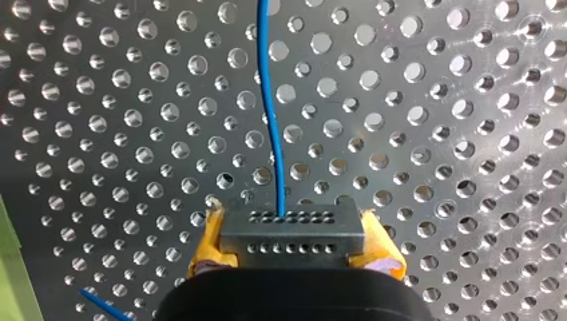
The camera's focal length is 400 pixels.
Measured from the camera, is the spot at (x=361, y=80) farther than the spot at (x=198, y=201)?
no

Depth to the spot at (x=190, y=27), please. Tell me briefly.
19.1cm or so.

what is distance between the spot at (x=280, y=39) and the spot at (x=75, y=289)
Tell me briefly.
Approximately 19.4cm.

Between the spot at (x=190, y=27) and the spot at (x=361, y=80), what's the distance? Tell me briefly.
Estimated: 8.5cm.

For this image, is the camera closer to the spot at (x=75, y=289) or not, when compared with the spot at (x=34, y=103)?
no

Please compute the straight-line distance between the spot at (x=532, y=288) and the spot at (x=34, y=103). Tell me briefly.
Straight line: 28.0cm.

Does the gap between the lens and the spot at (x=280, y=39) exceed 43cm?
no

